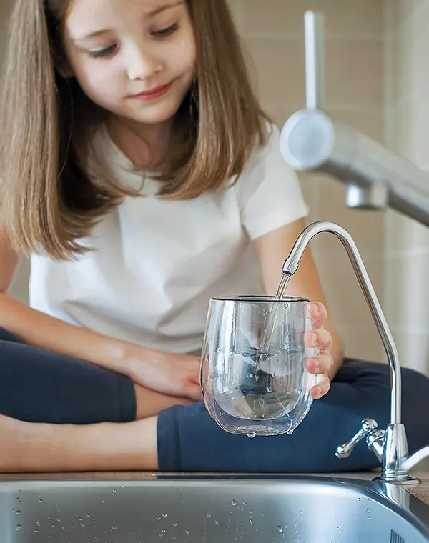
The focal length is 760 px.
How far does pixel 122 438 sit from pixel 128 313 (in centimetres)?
40

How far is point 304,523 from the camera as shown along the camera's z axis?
84 centimetres

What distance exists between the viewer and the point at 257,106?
135cm

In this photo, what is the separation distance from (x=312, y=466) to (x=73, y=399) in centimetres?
33

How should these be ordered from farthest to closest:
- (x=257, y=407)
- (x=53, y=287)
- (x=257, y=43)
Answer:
(x=257, y=43) > (x=53, y=287) > (x=257, y=407)

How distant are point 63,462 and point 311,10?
1462 millimetres

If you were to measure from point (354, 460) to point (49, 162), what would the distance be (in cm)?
66

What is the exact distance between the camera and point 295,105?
2.00 metres

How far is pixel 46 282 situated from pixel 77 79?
368 mm

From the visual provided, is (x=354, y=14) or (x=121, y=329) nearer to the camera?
(x=121, y=329)

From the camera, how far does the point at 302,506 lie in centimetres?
85

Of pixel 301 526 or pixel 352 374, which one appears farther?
pixel 352 374

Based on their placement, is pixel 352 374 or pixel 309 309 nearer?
pixel 309 309

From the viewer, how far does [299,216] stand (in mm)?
1269

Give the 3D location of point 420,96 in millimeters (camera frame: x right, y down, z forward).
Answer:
(478, -407, 1755)

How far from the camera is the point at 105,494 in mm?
870

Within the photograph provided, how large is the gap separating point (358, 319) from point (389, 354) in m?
1.19

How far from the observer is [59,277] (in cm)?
139

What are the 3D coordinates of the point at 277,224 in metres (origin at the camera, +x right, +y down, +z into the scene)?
(0.11, -0.08, 1.26)

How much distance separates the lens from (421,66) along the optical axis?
1.74 meters

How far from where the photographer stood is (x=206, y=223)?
1.33 meters

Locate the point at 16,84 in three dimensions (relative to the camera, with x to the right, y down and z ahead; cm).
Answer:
(-33, -31, 127)

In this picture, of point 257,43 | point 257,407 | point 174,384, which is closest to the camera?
point 257,407
